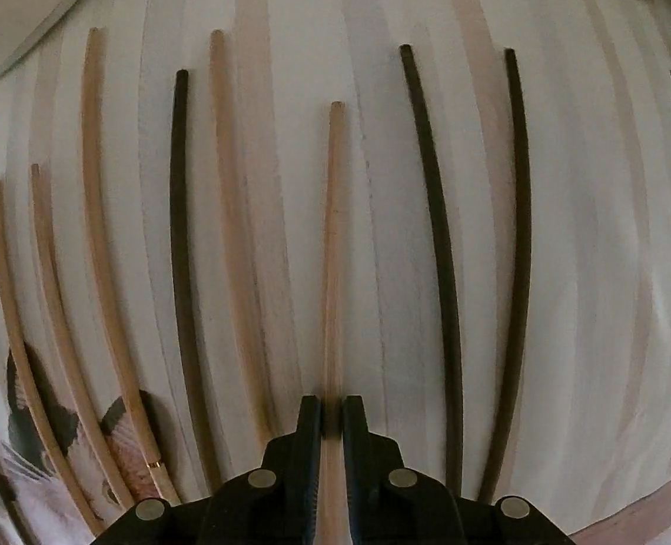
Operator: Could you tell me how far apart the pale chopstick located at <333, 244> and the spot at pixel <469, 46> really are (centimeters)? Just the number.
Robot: 8.8
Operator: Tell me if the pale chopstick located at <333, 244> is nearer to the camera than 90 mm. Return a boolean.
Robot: False
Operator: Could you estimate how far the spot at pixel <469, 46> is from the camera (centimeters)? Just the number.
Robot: 10.6
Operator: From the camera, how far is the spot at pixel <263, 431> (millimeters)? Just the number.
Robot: 113
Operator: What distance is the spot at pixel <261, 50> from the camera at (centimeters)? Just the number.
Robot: 10.6
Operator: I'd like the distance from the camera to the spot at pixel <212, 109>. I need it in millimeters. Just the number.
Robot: 108
